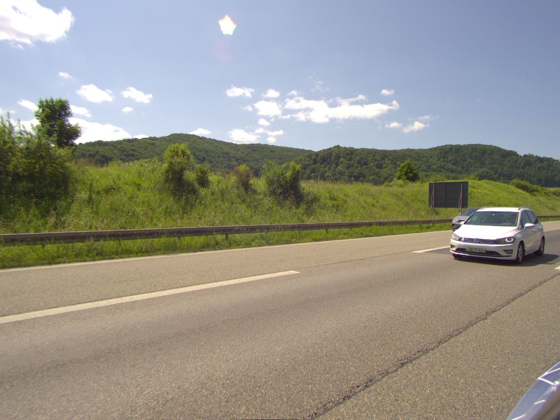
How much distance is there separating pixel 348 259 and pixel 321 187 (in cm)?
1704

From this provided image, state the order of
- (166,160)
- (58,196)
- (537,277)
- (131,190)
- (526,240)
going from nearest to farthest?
(537,277)
(526,240)
(58,196)
(131,190)
(166,160)

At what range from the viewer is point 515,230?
9862 mm

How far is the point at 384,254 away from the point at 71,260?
30.0 feet

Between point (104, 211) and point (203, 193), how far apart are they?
545 cm

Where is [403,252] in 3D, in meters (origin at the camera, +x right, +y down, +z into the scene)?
(4.06, 1.35, 11.60)

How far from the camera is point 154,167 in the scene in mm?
19284

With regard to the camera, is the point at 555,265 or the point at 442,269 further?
the point at 555,265

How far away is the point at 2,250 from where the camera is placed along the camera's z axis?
8.51 metres

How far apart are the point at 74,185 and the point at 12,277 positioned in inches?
330

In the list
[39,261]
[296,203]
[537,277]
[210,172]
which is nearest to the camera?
[537,277]

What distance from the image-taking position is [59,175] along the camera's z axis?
14866 millimetres

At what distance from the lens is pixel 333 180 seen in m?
28.9

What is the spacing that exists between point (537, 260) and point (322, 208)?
13.8m

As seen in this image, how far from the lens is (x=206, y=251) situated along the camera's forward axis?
11757 millimetres

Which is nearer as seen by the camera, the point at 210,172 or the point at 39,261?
the point at 39,261

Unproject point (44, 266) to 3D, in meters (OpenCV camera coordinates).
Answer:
(-5.82, 1.36, 8.46)

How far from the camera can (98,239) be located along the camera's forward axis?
1017 cm

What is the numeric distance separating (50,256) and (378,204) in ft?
76.3

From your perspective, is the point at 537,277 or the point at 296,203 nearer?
the point at 537,277

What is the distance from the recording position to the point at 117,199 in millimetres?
14884

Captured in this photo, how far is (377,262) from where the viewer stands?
376 inches

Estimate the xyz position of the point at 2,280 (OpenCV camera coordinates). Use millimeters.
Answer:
(-5569, 1360, 6834)
